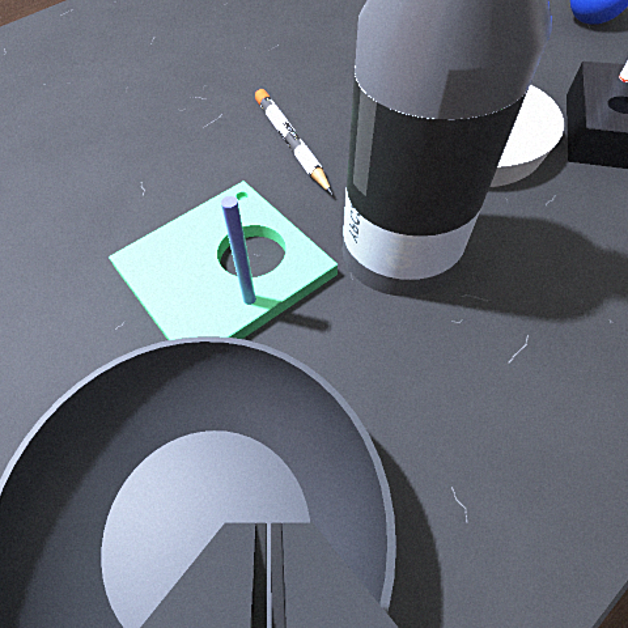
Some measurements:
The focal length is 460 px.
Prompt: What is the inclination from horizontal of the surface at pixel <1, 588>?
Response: 73 deg.

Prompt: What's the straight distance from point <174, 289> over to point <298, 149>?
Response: 135 millimeters.

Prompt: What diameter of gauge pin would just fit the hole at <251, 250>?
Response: 40 millimeters.

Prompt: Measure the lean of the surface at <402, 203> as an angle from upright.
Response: 0 deg.

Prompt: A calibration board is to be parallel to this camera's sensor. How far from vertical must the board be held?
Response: 57 deg.

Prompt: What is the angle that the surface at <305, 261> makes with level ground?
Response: 0 deg.

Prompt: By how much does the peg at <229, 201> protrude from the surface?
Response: 70 millimeters.

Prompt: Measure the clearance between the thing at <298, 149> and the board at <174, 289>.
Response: 37 millimeters.

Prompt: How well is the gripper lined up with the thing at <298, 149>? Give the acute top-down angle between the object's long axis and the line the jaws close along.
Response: 68 deg.

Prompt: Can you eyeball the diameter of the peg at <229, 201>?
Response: 7 millimeters.

